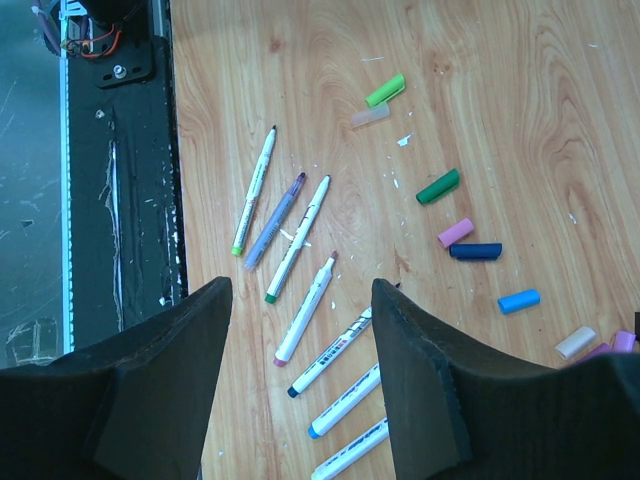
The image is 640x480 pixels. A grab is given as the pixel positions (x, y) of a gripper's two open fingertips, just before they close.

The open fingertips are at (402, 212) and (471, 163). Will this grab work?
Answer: Yes

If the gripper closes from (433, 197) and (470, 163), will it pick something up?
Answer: No

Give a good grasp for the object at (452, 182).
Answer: [[426, 174], [449, 204]]

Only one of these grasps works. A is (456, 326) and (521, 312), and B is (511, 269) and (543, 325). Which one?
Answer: B

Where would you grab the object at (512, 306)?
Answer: [[508, 280], [525, 323]]

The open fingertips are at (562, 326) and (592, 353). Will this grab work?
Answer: Yes

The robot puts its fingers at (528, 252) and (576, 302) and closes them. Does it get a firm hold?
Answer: No

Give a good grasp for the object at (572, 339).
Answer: [[552, 320], [597, 365]]

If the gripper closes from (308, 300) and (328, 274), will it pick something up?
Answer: No

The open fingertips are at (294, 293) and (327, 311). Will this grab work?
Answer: Yes

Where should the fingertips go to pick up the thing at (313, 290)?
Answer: [[290, 302], [323, 320]]

